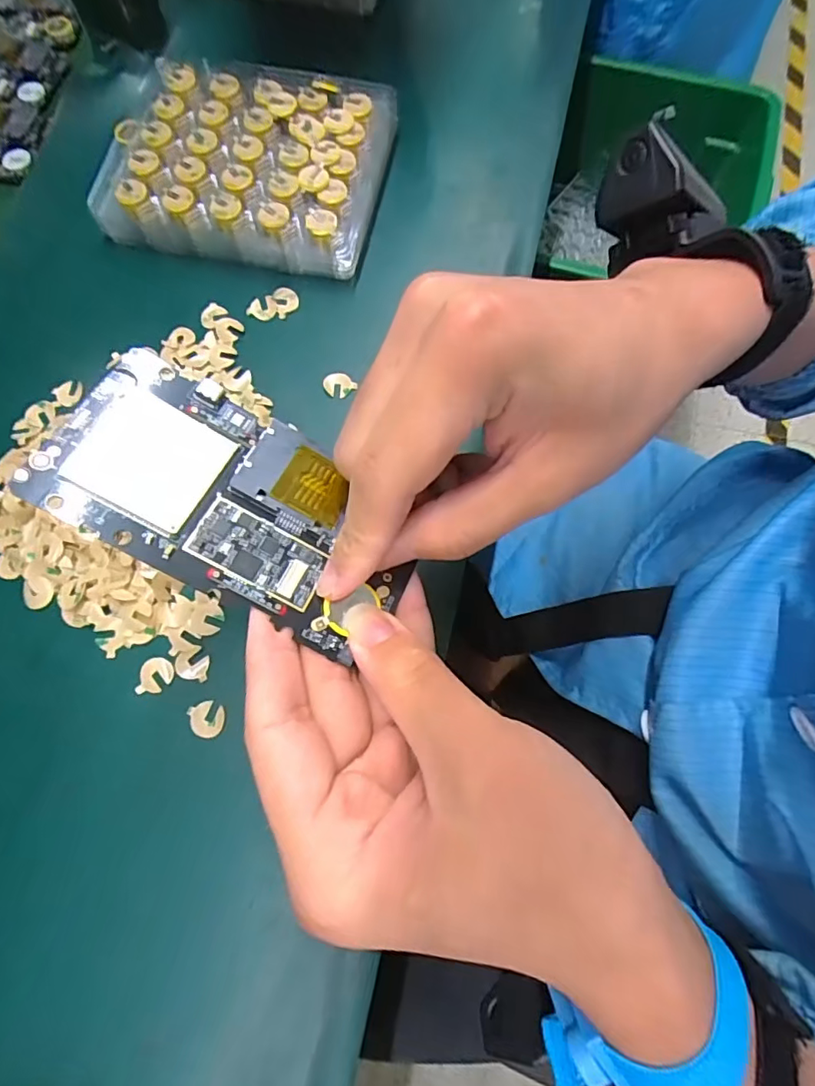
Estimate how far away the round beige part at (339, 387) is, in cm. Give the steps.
Opposite edges: (322, 385), (357, 385)
Actual size ≈ 2.2 cm
Size in pixels = 357 - 322 = 35 px
Focal length ≈ 540 px
Distance from the camera = focal length * actual size / size in pixels = 540 * 2.2 / 35 = 33.9 cm
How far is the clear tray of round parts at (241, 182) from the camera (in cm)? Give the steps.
Opposite edges: (110, 143), (382, 188)
Actual size ≈ 18.7 cm
Size in pixels = sqrt((382 - 110)^2 + (188 - 143)^2) = 276 px
Distance from the camera = focal length * actual size / size in pixels = 540 * 18.7 / 276 = 36.6 cm
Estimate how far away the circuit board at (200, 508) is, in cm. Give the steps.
Opposite edges: (10, 480), (351, 657)
Actual size ≈ 13.2 cm
Size in pixels = sqrt((351 - 10)^2 + (657 - 480)^2) = 384 px
Distance from the camera = focal length * actual size / size in pixels = 540 * 13.2 / 384 = 18.6 cm
